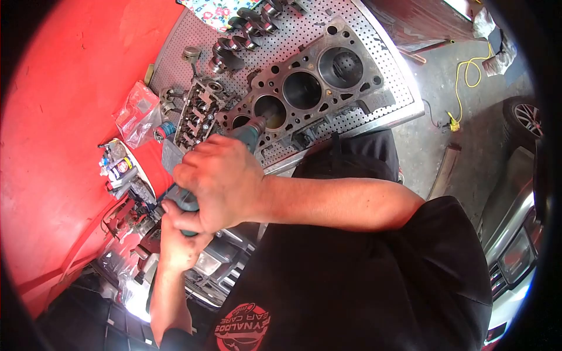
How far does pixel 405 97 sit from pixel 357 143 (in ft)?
0.714

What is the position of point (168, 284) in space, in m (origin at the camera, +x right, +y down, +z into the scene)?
(-0.163, 0.156, 0.206)

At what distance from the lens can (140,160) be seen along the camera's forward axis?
87.1 centimetres

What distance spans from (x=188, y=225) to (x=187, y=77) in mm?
738

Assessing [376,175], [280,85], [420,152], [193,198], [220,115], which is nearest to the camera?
[193,198]

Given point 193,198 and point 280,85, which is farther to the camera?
point 280,85

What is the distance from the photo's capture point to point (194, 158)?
17.5 cm

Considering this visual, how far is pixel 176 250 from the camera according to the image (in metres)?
0.204

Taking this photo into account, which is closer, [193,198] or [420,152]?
[193,198]

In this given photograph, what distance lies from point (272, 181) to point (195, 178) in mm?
90

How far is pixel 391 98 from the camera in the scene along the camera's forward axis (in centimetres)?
21.8

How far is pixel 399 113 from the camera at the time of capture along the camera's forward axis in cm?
43.4

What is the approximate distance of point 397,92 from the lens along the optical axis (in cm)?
38.3

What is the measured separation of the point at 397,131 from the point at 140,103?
1.568 metres

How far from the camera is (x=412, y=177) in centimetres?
108.9

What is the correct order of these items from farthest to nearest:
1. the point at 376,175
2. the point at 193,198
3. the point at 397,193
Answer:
the point at 376,175
the point at 397,193
the point at 193,198

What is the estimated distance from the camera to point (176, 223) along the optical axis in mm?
162

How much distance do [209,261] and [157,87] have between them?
1.517 metres

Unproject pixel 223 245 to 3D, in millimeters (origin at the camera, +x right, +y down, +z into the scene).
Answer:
(-480, 590, 1550)

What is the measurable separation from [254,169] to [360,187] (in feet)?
0.436

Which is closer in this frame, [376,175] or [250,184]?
[250,184]

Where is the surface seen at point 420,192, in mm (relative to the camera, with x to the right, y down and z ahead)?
(1176, 93, 1106)

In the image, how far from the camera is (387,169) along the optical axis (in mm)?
385
